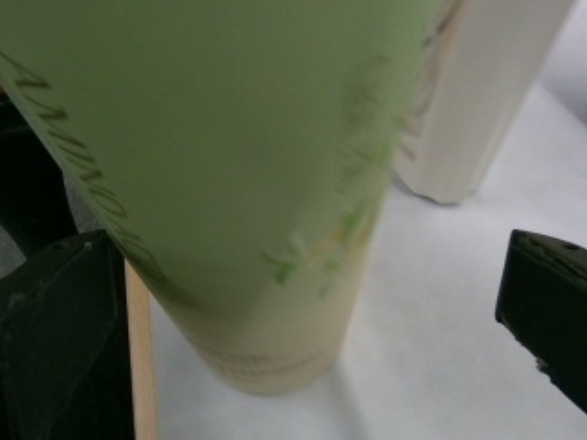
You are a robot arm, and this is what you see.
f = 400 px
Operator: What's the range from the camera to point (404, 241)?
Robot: 22.5 centimeters
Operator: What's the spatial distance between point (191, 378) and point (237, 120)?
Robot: 16.3 centimeters
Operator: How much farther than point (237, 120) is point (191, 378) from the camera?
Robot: 13.1 centimeters
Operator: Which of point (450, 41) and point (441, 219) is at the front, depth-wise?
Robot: point (450, 41)
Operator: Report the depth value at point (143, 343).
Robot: 19.4 centimeters
